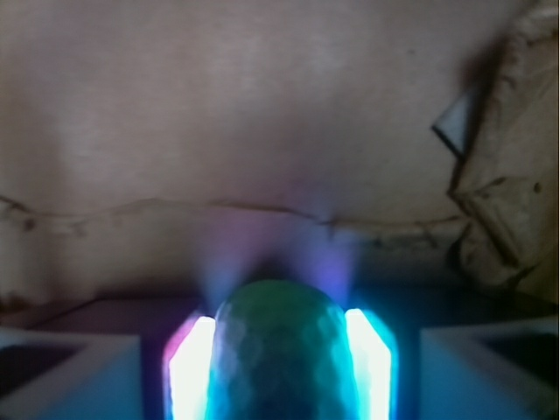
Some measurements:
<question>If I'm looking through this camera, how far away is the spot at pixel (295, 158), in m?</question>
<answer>0.063 metres</answer>
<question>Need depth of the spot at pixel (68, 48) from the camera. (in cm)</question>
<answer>5.7 centimetres</answer>
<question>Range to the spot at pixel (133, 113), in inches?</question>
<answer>2.4 inches</answer>
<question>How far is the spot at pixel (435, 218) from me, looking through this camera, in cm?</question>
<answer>6.5 centimetres</answer>
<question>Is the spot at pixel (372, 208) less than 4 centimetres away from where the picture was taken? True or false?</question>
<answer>false</answer>
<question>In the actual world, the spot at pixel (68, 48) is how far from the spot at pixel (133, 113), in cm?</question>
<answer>2.0 centimetres</answer>
